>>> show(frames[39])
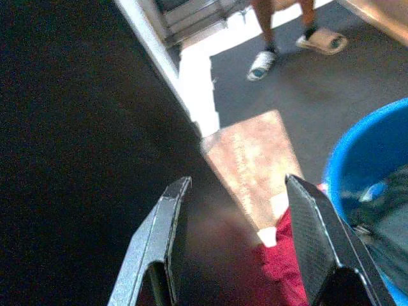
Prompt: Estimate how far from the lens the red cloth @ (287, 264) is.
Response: Looks like 0.446 meters.

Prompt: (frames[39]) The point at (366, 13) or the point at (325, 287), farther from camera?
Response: The point at (366, 13), by depth.

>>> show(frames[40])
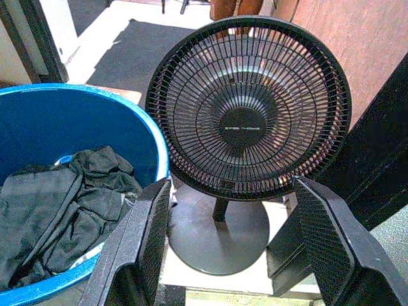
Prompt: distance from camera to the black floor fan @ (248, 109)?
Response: Its depth is about 0.429 meters.

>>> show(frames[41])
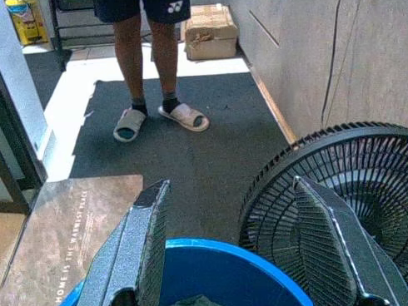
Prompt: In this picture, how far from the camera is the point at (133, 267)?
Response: That's 0.074 meters.

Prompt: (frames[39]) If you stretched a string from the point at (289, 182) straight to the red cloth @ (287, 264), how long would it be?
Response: About 0.399 meters, straight-line.

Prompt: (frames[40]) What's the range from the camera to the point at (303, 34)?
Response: The depth is 0.362 meters.

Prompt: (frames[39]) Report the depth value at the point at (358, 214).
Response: Looks like 0.403 meters.

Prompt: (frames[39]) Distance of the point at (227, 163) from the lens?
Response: It's 1.056 meters away.

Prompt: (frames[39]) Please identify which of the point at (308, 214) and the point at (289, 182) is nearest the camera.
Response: The point at (308, 214) sits closer.

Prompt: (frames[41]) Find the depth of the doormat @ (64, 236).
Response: Maybe 1.032 meters.

